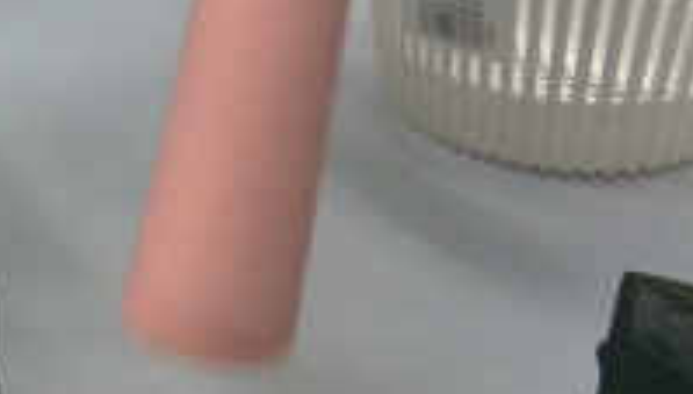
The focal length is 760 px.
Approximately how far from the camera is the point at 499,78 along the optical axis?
27.4 centimetres

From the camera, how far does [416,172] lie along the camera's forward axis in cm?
30.0

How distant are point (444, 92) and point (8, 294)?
6.88 inches

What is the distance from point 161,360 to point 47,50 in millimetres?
270

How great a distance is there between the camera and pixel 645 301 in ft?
0.305

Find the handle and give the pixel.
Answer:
(245, 116)

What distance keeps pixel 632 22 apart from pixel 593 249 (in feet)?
0.229

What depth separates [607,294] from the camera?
23.9cm

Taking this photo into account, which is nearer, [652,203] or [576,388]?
[576,388]

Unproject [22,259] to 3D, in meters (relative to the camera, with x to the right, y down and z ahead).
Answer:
(-0.120, 0.023, 0.266)

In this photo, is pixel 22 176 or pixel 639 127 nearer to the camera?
pixel 639 127

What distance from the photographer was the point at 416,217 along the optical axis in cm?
27.5

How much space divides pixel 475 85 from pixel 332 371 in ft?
0.393

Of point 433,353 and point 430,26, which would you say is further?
point 430,26

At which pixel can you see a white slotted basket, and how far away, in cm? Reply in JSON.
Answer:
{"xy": [597, 1], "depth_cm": 24.8}

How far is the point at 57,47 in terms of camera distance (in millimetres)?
426

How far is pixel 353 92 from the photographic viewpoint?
0.355 m

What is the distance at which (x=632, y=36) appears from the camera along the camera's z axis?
10.05 inches

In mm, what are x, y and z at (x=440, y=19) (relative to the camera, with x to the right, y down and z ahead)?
(31, -61, 277)
